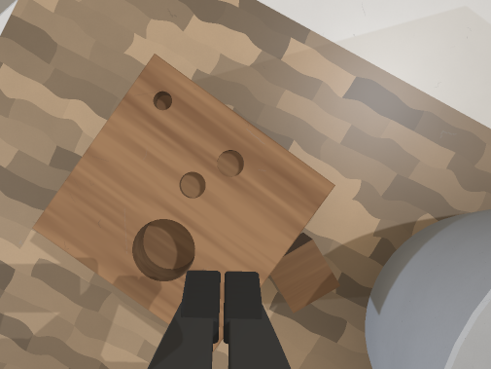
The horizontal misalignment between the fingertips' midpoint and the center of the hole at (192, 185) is 1.1in.
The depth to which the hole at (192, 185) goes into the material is 0.3in.
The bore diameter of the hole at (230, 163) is 0.5in.
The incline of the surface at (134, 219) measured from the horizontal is 0 deg.
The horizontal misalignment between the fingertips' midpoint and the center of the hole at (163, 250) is 1.2in.
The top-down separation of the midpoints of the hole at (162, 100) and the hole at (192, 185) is 1.6in.
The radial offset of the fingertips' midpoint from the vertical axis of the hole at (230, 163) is 1.3in.
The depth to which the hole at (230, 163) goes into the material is 0.2in.
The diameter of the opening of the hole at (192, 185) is 0.5in.
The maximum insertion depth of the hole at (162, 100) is 0.4in.
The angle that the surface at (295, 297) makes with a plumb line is 90 deg.
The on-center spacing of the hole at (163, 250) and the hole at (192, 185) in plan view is 1.3in.
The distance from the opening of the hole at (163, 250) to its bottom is 1.1in.
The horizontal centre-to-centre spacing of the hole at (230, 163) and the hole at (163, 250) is 2.0in.
